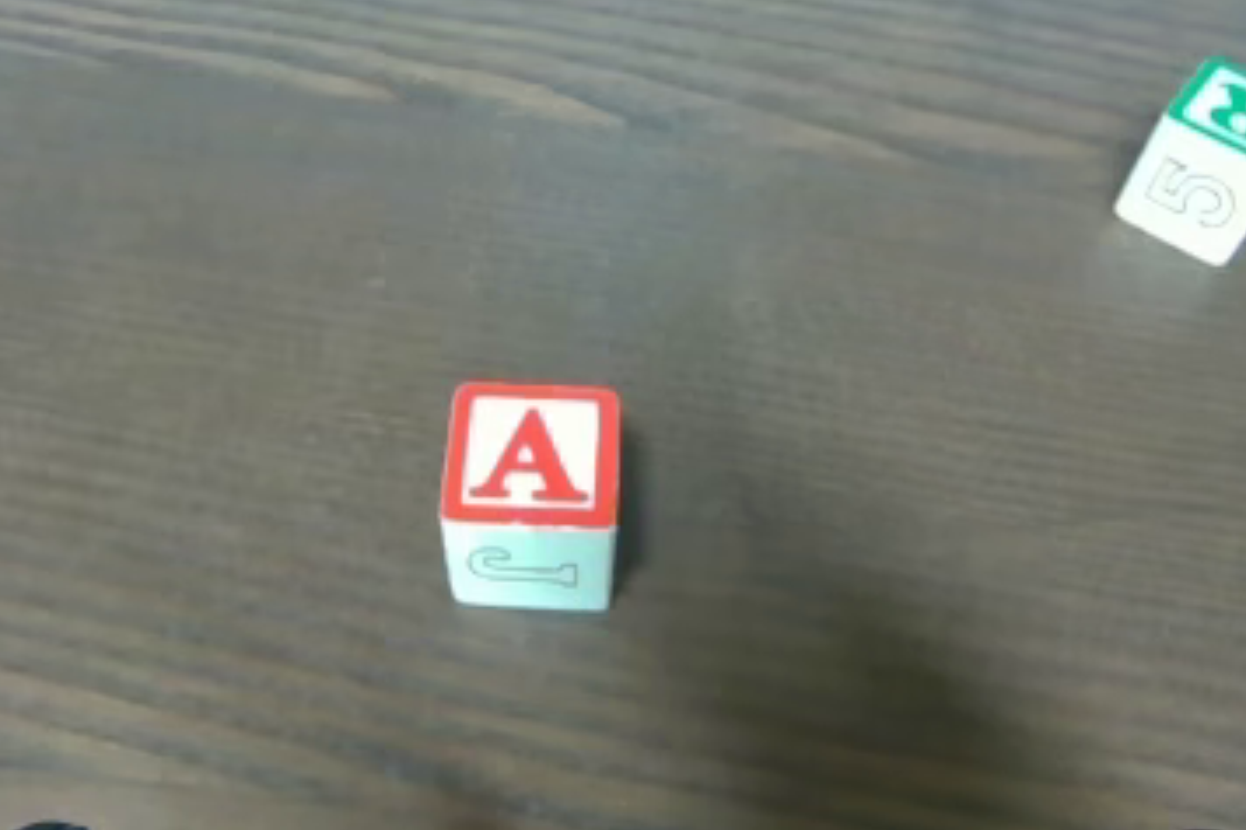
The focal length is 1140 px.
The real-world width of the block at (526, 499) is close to 3.0 cm.
